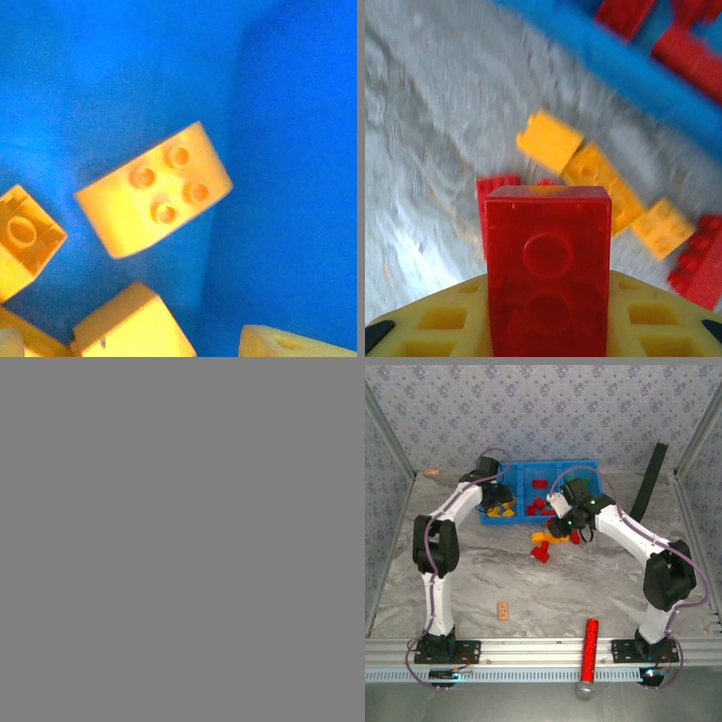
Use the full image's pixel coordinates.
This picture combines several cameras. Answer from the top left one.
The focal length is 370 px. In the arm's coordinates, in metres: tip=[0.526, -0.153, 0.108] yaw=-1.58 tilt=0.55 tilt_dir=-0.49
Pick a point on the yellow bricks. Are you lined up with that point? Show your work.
Yellow bricks: at (153, 192)
Spot straight below the gripper: (82, 290)
Error right in the image ≈ 0.021 m
Error up in the image ≈ 0.043 m
Image right, in the arm's axes = (cos(yaw), sin(yaw)) = (cos(-1.58), sin(-1.58)) = (-0.009, -1.000)
Image up, in the arm's axes = (-sin(yaw), cos(yaw)) = (1.000, -0.009)
Move = error right · image right + error up · image up = 0.021 · (-0.009, -1.000) + 0.043 · (1.000, -0.009) = (0.043, -0.021) m
Target = tip + move = (0.526, -0.153) + (0.043, -0.021) = (0.569, -0.174) m
Length of the move = √(0.043² + (-0.021)²) = 0.048 m
Lined up (within 0.02 m)? 0.048 ≥ 0.02, so no
